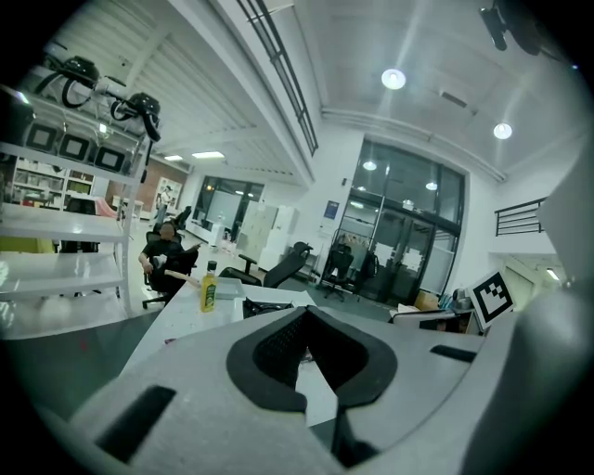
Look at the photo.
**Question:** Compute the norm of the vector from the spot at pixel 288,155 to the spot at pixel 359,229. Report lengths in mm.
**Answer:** 2434 mm.

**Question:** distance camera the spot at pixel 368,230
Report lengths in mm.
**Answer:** 3418 mm.

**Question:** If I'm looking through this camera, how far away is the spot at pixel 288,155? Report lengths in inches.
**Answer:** 87.1 in.

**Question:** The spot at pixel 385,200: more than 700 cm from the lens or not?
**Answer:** No.

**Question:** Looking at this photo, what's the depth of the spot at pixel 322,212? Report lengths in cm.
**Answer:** 353.1 cm.

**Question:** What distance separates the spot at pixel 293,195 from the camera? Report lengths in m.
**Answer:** 3.739 m.

